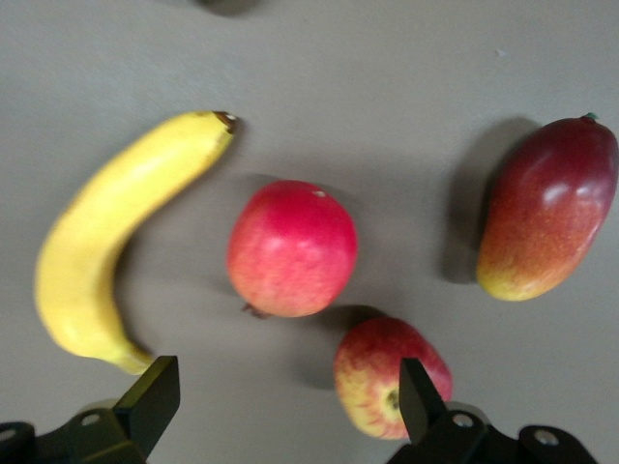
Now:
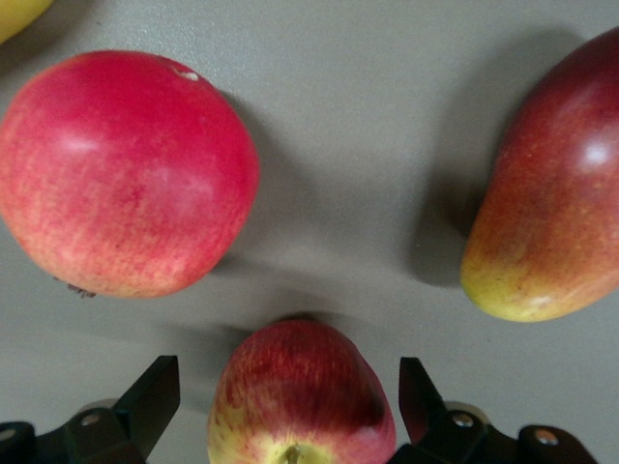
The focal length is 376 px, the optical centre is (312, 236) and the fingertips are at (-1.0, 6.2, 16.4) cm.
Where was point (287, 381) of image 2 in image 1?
[387, 352]
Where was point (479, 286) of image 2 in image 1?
[489, 283]
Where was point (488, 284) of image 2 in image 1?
[495, 281]
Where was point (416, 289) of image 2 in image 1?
[448, 287]
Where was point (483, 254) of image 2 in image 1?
[489, 263]
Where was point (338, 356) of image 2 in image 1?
[411, 335]
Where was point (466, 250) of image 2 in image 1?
[478, 261]
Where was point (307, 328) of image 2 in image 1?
[386, 321]
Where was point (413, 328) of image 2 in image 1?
[450, 313]
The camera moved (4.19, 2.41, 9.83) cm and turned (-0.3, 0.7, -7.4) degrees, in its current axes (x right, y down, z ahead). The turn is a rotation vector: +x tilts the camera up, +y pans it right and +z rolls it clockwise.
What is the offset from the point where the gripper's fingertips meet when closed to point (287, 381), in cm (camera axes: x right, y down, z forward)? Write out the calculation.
Match in image 1: (387, 352)
Lens distortion: small
Corrected for the turn = (387, 352) rotated by (0.3, -0.7, 7.4) degrees = (367, 358)
Disparity in x = 367 − 287 = 80 px
Pixels from centre = 367 − 312 = 55 px
Depth = (focal length × move right − pixels from centre × move ahead) / disparity = (376 × 4.19 − 55 × 9.83) / 80 = (1575.44 − 540.65) / 80 = 1034.79 / 80 = 12.9 cm
Right of the camera = (x − centre x) × depth / focal length = (287 − 312) × 12.9 / 376 = -0.9 cm
Down from the camera = (y − centre y) × depth / focal length = (381 − 236) × 12.9 / 376 = 5.0 cm
Offset = (right, down, depth) − fingertips = (-0.9, 5.0, 12.9) − (-1.0, 6.2, 16.4) = (0.1, -1.2, -3.5) cm
If I closed now, would that point be between the fingertips? maybe
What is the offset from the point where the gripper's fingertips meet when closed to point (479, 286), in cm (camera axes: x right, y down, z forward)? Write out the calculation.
Match in image 1: (489, 283)
Lens distortion: small
Corrected for the turn = (489, 283) rotated by (0.3, -0.7, 7.4) degrees = (476, 303)
Disparity in y = 303 − 286 = 17 px
Pixels from centre = 303 − 236 = 67 px
Depth = (focal length × move down − pixels from centre × move ahead) / disparity = (376 × 2.41 − 67 × 9.83) / 17 = (906.16 − 658.61) / 17 = 247.55 / 17 = 14.6 cm
Right of the camera = (x − centre x) × depth / focal length = (479 − 312) × 14.6 / 376 = 6.5 cm
Down from the camera = (y − centre y) × depth / focal length = (286 − 236) × 14.6 / 376 = 1.9 cm
Offset = (right, down, depth) − fingertips = (6.5, 1.9, 14.6) − (-1.0, 6.2, 16.4) = (7.5, -4.3, -1.8) cm
If I closed now, would that point be between the fingertips? no
